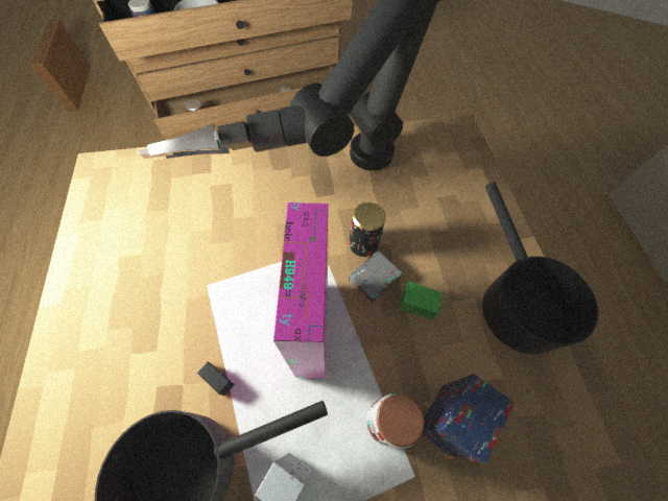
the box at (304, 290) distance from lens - 39.8 centimetres
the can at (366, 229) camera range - 64.7 centimetres
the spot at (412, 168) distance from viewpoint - 87.6 centimetres
